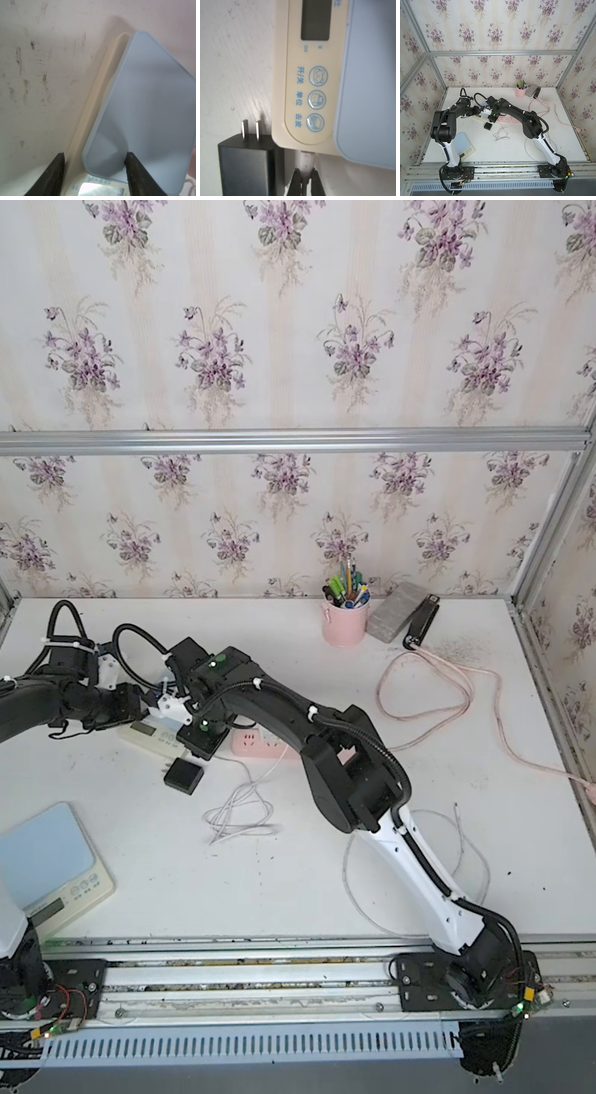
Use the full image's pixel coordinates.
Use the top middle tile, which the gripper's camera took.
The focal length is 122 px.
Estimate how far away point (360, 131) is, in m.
0.07
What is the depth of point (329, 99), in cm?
7.3
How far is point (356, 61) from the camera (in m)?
0.06
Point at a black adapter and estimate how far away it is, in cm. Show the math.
Pixel: (251, 174)
Opposite edges: (219, 168), (284, 167)
Apparent size = sqrt((284 - 219)**2 + (168 - 167)**2) = 65 px
True size ~ 5.1 cm
Distance from the camera = focal length * true size / apparent size = 122 * 5.1 / 65 = 9.6 cm
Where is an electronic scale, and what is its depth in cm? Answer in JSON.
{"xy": [375, 84], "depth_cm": 6.5}
